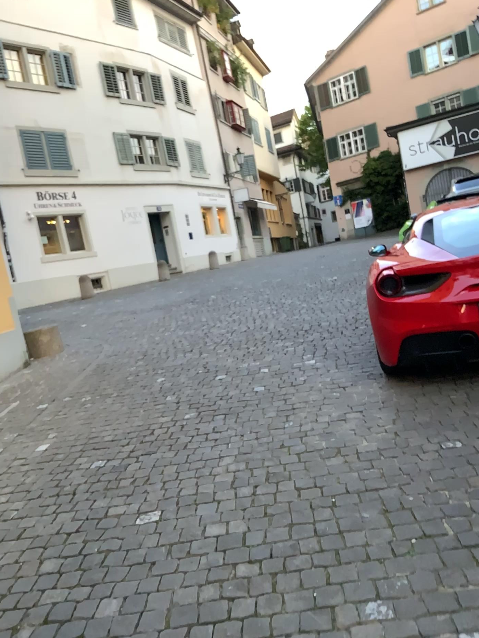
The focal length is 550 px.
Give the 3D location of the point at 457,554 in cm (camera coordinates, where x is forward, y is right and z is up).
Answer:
(211, 83, -90)

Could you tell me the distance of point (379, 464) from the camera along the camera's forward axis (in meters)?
2.90

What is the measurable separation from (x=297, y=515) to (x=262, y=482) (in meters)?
0.43

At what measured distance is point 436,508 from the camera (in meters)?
2.43

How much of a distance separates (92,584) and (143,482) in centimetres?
93

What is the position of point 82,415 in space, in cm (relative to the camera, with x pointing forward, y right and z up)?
(485, -139, -86)

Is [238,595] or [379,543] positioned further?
[379,543]

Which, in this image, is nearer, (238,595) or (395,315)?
(238,595)

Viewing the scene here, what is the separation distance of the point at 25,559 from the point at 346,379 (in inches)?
105

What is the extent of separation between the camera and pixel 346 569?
2.14m

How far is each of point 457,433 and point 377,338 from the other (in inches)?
42.8

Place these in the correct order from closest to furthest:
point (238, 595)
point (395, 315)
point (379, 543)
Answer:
point (238, 595) → point (379, 543) → point (395, 315)

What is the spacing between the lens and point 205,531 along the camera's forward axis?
2585 millimetres

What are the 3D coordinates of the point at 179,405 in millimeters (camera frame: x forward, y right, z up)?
(4666, -507, -736)

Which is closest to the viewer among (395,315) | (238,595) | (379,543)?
(238,595)

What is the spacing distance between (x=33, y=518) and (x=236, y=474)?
1.14 m

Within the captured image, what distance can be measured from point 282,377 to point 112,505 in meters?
2.15

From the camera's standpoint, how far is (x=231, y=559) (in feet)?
7.66

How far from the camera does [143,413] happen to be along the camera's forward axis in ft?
15.2

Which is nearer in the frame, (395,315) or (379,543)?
(379,543)

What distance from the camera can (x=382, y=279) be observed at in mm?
3915

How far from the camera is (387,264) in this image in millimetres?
3967

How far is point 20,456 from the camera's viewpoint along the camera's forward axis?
4039mm
